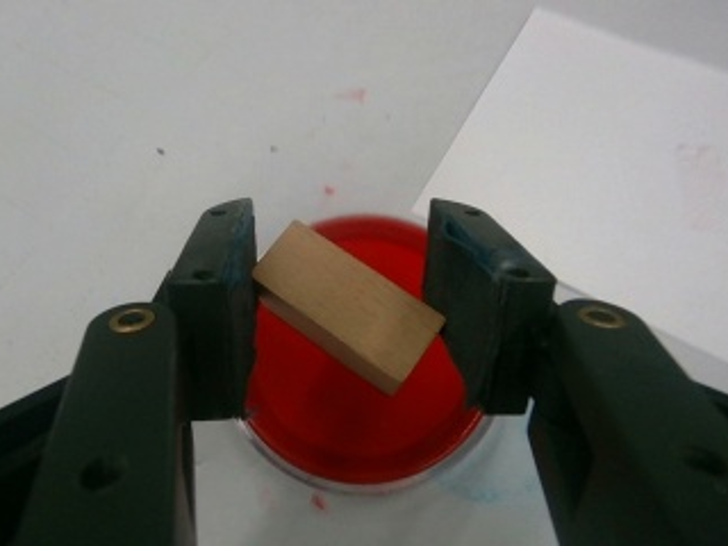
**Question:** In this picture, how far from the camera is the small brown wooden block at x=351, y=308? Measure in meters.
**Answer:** About 0.086 meters from the camera.

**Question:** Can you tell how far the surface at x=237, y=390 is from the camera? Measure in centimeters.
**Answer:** Around 7.6 centimeters.

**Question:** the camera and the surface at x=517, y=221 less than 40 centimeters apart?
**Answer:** Yes.

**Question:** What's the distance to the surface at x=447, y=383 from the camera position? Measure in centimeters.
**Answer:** Roughly 13.3 centimeters.

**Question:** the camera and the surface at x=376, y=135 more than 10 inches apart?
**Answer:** No.

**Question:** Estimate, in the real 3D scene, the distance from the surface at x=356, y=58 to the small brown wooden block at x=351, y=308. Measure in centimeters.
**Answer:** The distance is about 14.2 centimeters.

